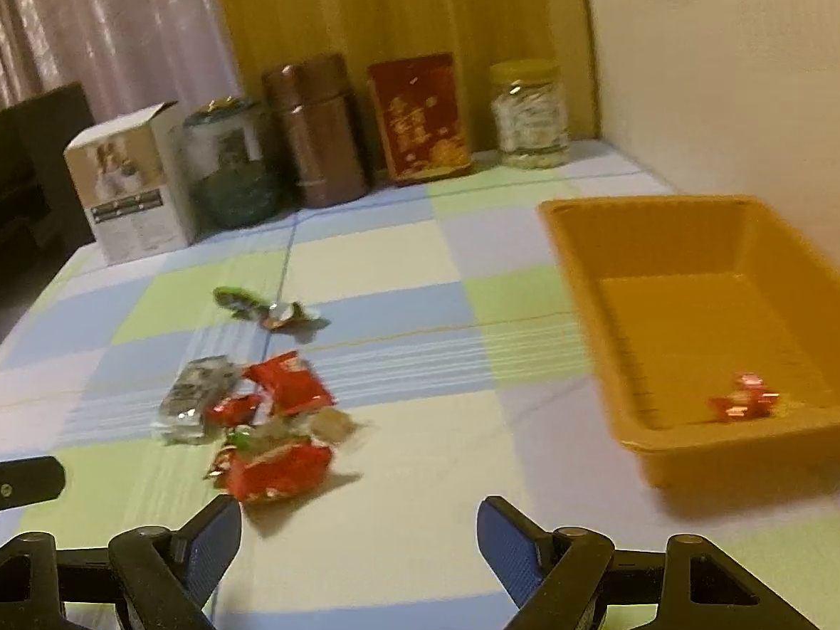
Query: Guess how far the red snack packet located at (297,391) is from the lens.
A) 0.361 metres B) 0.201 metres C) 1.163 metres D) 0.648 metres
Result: A
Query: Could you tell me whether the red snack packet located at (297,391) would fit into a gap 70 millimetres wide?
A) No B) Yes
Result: B
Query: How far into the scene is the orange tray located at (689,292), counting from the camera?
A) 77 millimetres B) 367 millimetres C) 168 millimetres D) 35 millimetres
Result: B
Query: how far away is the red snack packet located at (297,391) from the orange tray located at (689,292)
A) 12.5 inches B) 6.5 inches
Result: A
